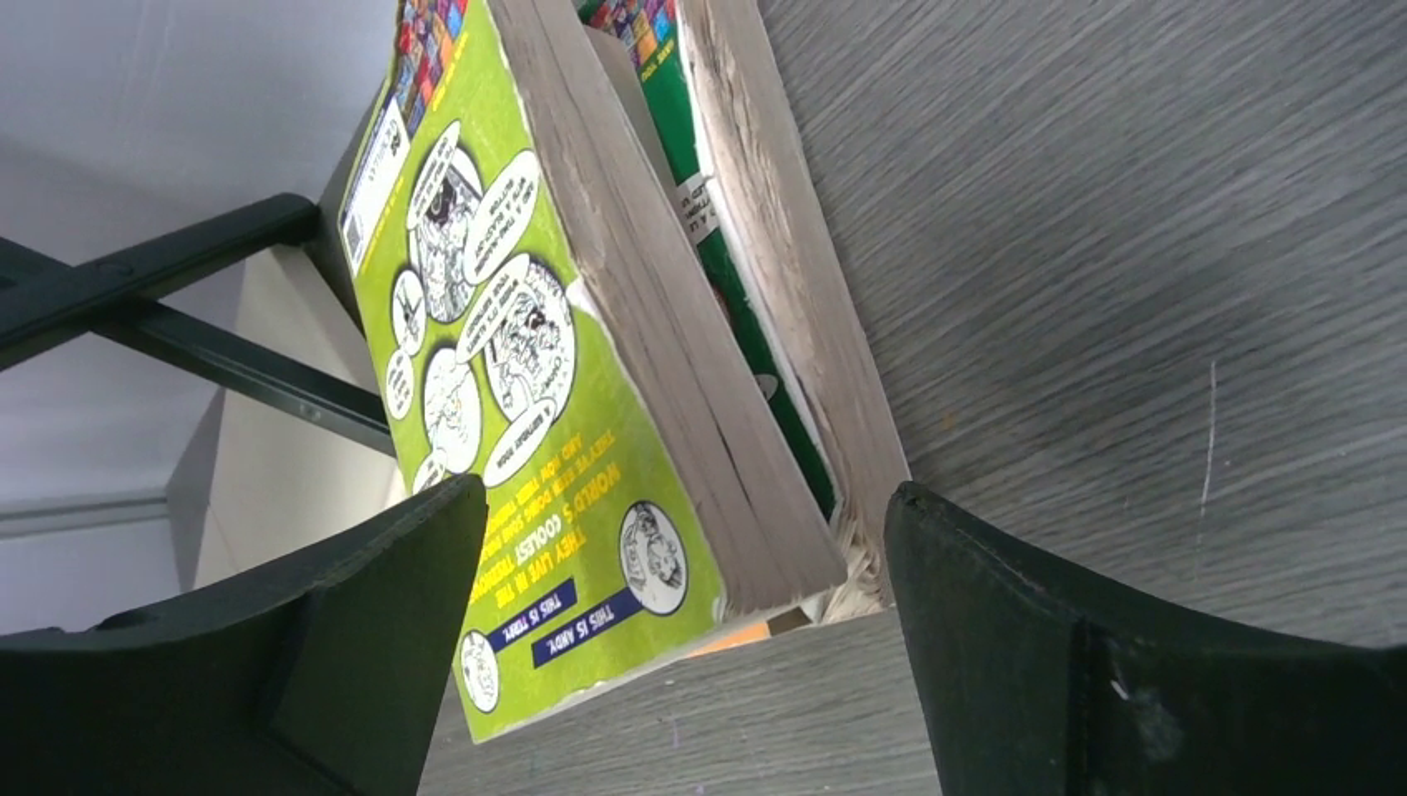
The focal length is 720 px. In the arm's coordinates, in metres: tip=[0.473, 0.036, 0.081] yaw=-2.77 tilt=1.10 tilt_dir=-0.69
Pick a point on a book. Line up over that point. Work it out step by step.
Book: at (569, 385)
Going straight down, the gripper lands at: (680, 493)
Error right in the picture ~ -0.025 m
Error up in the picture ~ 0.023 m
Picture right, in the arm's axes = (cos(yaw), sin(yaw)) = (cos(-2.77), sin(-2.77)) = (-0.932, -0.363)
Picture up, in the arm's axes = (-sin(yaw), cos(yaw)) = (0.363, -0.932)
Move = error right * picture right + error up * picture up = -0.025 * (-0.932, -0.363) + 0.023 * (0.363, -0.932) = (0.032, -0.012) m
New position = tip + move = (0.473, 0.036) + (0.032, -0.012) = (0.505, 0.024) m
Distance to move = sqrt(0.032**2 + (-0.012)**2) = 0.034 m
Lined up to begin with (within 0.02 m)? 0.034 >= 0.02, so no
